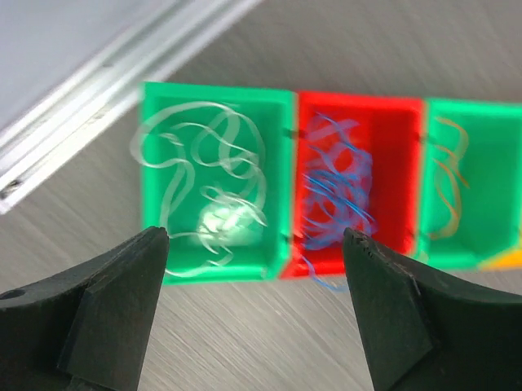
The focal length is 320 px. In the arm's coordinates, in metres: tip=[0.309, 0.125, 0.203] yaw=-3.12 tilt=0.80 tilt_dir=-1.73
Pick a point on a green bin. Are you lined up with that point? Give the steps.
Green bin: at (155, 158)
Spot straight below the gripper: (222, 197)
Error right in the image ~ -0.057 m
Error up in the image ~ 0.038 m
Image right, in the arm's axes = (cos(yaw), sin(yaw)) = (cos(-3.12), sin(-3.12)) = (-1.000, -0.022)
Image up, in the arm's axes = (-sin(yaw), cos(yaw)) = (0.022, -1.000)
Move = error right * image right + error up * image up = -0.057 * (-1.000, -0.022) + 0.038 * (0.022, -1.000) = (0.058, -0.037) m
Target = tip + move = (0.309, 0.125) + (0.058, -0.037) = (0.367, 0.088) m
Distance to move = sqrt(0.058**2 + (-0.037)**2) = 0.069 m
Lined up (within 0.02 m)? 0.069 >= 0.02, so no
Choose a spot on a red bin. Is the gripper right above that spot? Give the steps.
Red bin: at (400, 130)
Spot straight below the gripper: (222, 197)
Error right in the image ~ 0.163 m
Error up in the image ~ 0.067 m
Image right, in the arm's axes = (cos(yaw), sin(yaw)) = (cos(-3.12), sin(-3.12)) = (-1.000, -0.022)
Image up, in the arm's axes = (-sin(yaw), cos(yaw)) = (0.022, -1.000)
Move = error right * image right + error up * image up = 0.163 * (-1.000, -0.022) + 0.067 * (0.022, -1.000) = (-0.162, -0.071) m
Target = tip + move = (0.309, 0.125) + (-0.162, -0.071) = (0.147, 0.054) m
Distance to move = sqrt((-0.162)**2 + (-0.071)**2) = 0.177 m
Lined up (within 0.02 m)? 0.177 >= 0.02, so no
